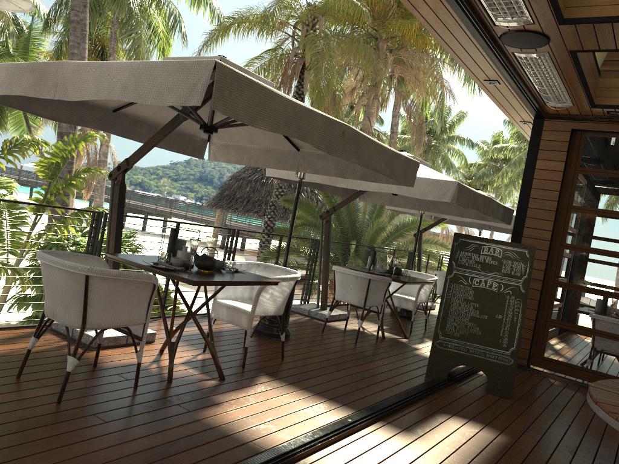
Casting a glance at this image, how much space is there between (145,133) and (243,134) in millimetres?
902

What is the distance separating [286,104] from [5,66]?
6.20 ft

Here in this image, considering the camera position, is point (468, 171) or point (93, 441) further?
point (468, 171)

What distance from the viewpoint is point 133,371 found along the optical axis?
12.2ft

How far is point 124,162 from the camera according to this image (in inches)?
175

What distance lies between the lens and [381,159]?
12.3ft

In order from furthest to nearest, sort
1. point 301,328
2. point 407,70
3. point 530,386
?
1. point 407,70
2. point 301,328
3. point 530,386

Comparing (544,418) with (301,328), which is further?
(301,328)

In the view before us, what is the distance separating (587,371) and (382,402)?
10.9ft

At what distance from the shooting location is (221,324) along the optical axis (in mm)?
5601

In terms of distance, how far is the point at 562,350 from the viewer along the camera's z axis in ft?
20.3

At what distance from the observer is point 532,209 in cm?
636

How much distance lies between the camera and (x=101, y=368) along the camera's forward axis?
3641mm

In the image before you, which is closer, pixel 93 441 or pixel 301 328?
pixel 93 441

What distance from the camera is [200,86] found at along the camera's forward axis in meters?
2.36

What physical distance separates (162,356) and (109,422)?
1307 millimetres

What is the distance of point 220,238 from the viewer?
54.5 metres

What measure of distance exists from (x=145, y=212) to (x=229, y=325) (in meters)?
43.1

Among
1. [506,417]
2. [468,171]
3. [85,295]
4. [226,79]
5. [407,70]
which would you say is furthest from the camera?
[468,171]

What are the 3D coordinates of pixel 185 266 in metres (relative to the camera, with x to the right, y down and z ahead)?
(-0.86, 0.31, 3.72)

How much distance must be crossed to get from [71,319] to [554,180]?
541 cm

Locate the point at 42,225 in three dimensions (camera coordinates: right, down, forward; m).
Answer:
(-17.36, 0.25, 34.78)

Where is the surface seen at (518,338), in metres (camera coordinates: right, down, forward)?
(1.92, 1.07, 4.91)
